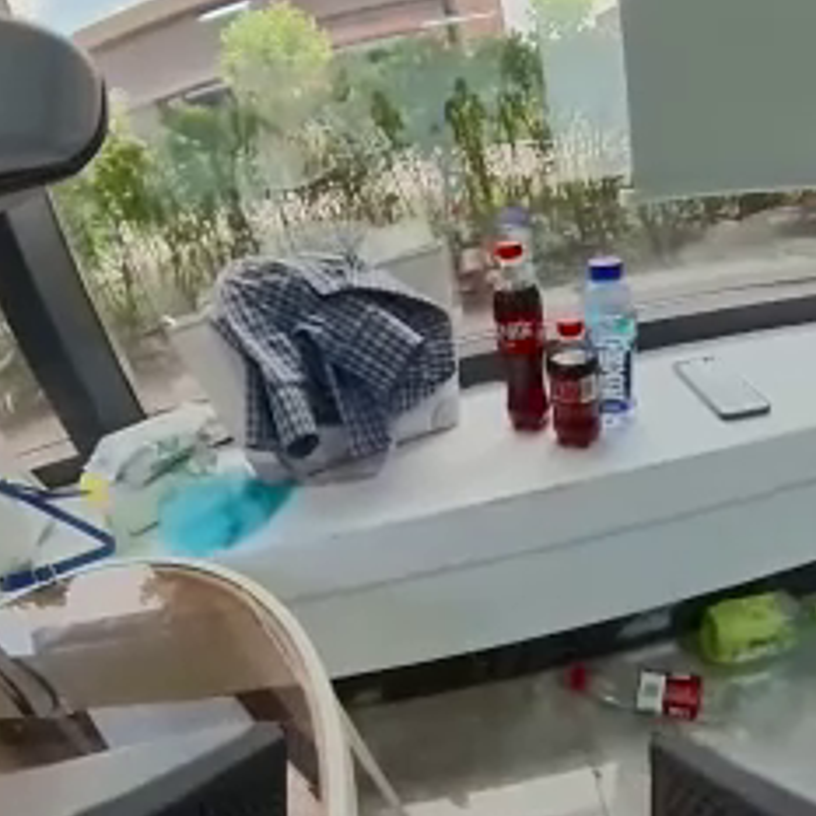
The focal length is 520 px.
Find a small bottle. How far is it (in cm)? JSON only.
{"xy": [520, 323], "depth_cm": 59.7}
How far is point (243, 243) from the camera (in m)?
0.737
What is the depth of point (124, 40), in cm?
51.9
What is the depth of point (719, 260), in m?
0.856
